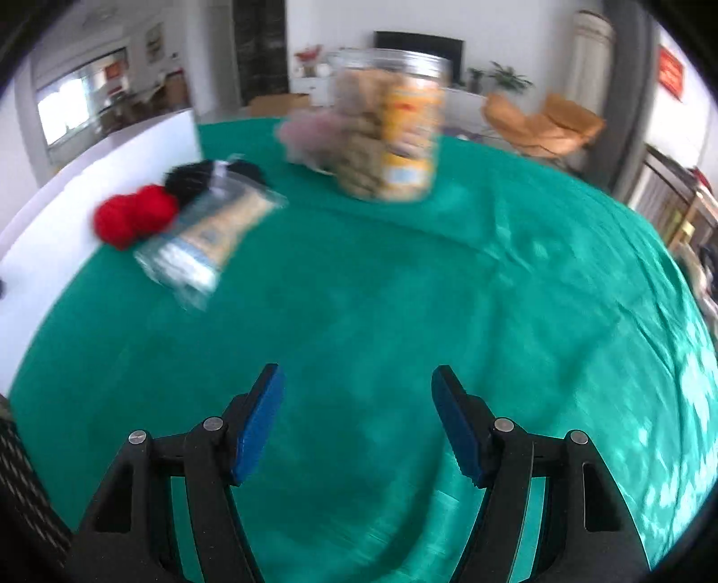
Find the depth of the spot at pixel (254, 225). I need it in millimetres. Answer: 240 mm.
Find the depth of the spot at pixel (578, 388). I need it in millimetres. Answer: 134 mm.
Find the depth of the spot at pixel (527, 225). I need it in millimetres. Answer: 249 mm.
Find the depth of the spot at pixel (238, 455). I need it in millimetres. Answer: 62 mm.
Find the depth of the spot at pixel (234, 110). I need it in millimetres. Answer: 2831 mm.
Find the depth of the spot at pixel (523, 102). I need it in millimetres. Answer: 1714 mm.
